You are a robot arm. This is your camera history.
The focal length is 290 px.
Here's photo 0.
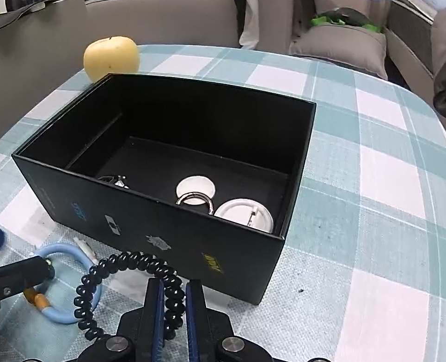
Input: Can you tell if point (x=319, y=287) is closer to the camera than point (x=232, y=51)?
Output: yes
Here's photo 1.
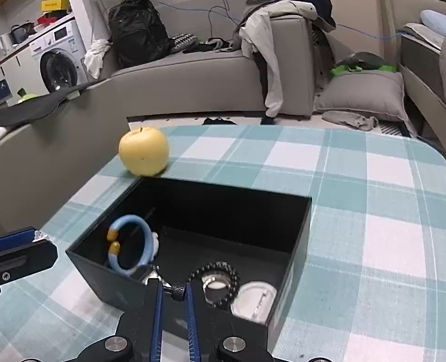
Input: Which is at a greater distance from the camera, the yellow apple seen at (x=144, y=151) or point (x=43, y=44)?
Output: point (x=43, y=44)
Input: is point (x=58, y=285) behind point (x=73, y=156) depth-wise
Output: no
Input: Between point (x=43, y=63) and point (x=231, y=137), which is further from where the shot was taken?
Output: point (x=43, y=63)
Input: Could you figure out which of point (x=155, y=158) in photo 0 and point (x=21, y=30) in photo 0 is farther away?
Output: point (x=21, y=30) in photo 0
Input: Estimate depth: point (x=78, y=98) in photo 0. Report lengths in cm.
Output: 19.6 cm
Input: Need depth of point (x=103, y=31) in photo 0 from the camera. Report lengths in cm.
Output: 136.4 cm
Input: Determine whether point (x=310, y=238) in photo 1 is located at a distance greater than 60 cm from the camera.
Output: no
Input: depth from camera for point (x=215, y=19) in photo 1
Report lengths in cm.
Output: 163.9 cm
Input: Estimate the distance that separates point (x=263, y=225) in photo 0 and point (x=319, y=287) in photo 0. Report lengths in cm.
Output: 5.8 cm
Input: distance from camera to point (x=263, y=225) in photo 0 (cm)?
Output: 19.6 cm
